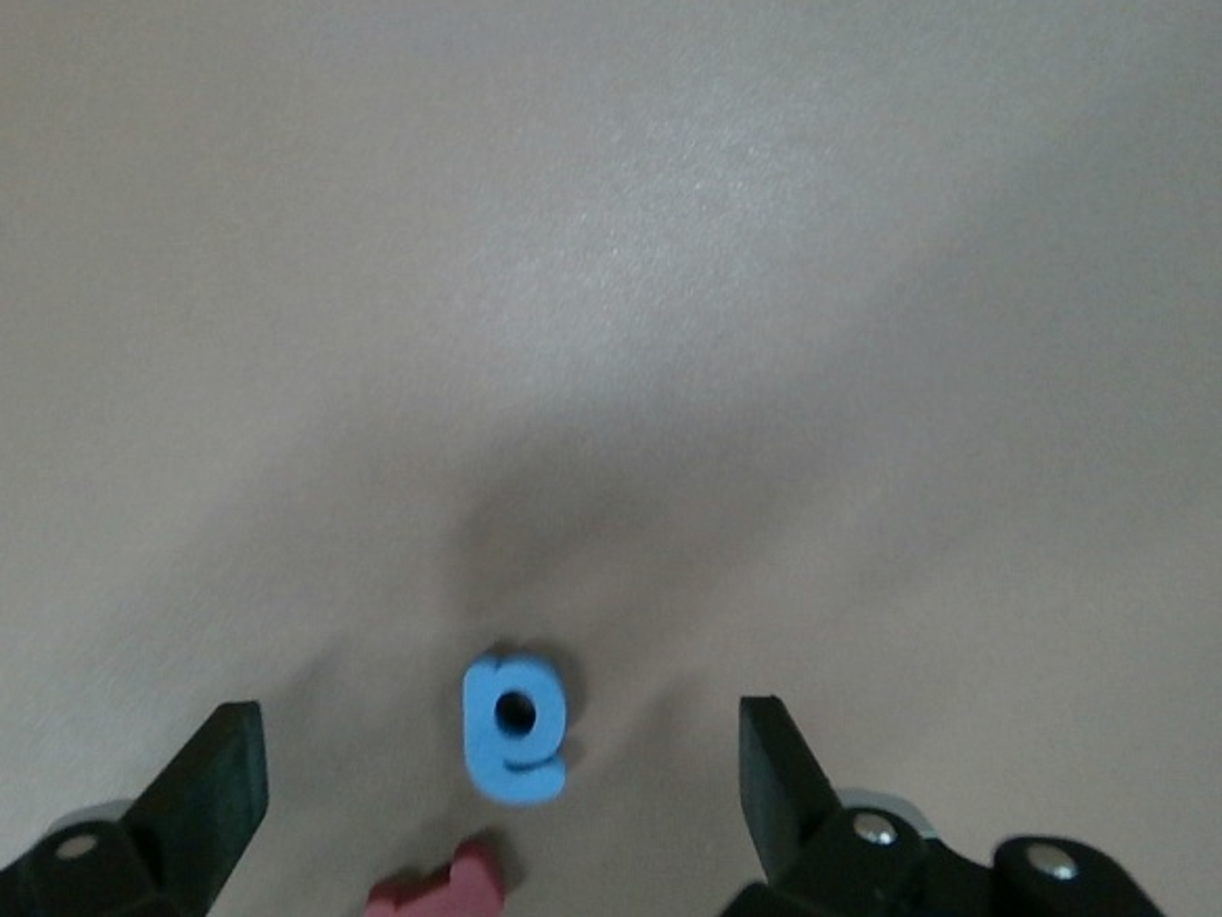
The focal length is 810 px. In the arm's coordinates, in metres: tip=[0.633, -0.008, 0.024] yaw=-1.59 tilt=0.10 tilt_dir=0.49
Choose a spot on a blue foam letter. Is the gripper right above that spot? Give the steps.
Blue foam letter: pixel (517, 769)
Spot straight below the gripper: (514, 672)
Error right in the picture: about 0.000 m
Error up in the picture: about -0.024 m
Picture right, in the arm's axes = (cos(yaw), sin(yaw)) = (cos(-1.59), sin(-1.59)) = (-0.019, -1.000)
Picture up, in the arm's axes = (-sin(yaw), cos(yaw)) = (1.000, -0.019)
Move = error right * picture right + error up * picture up = 0.000 * (-0.019, -1.000) + (-0.024) * (1.000, -0.019) = (-0.024, 0.000) m
Goal = tip + move = (0.633, -0.008) + (-0.024, 0.000) = (0.609, -0.008) m
Distance to move = sqrt((-0.024)^2 + 0.000^2) = 0.024 m
Lined up (within 0.02 m)? 0.024 >= 0.02, so no
